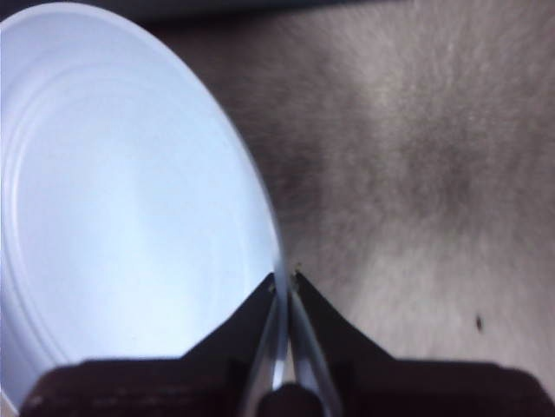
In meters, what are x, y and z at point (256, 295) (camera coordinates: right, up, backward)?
(-0.008, -0.025, -0.110)

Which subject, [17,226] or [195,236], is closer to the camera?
[195,236]

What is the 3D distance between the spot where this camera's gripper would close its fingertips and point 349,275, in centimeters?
5.4

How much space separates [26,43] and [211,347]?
14.6 cm

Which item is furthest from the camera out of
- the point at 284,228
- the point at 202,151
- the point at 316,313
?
the point at 284,228

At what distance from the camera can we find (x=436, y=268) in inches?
6.10

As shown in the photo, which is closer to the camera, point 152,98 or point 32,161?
point 152,98

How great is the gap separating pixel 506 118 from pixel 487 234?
43 millimetres

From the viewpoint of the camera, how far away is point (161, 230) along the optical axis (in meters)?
0.170

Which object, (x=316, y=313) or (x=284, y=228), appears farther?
(x=284, y=228)

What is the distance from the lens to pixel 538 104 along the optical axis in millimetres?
136

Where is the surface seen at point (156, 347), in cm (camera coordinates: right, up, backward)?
(-5.8, -6.3, -17.7)

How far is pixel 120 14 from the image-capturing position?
194mm

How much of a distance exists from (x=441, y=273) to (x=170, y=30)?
16.6 cm

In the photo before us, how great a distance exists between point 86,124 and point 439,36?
148mm

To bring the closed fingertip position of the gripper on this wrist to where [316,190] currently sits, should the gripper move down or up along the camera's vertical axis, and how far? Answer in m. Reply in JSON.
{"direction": "up", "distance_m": 0.037}

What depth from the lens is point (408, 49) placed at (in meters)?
0.150

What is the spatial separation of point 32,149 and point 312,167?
132 millimetres

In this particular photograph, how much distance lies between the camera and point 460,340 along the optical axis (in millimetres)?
154

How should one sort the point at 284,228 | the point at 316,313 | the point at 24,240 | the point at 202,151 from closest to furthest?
the point at 316,313, the point at 202,151, the point at 284,228, the point at 24,240

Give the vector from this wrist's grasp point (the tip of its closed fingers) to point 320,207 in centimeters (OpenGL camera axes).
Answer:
(1.5, 3.0, -4.8)

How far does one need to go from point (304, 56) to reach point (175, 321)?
128 millimetres

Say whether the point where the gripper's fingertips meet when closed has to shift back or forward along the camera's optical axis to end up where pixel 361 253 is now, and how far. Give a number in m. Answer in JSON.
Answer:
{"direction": "forward", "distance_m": 0.043}

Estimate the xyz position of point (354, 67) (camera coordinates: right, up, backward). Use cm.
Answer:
(2.8, 5.7, -15.9)

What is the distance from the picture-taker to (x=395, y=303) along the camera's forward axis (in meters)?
0.163

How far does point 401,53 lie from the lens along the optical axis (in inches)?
5.95

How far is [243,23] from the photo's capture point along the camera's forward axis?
176mm
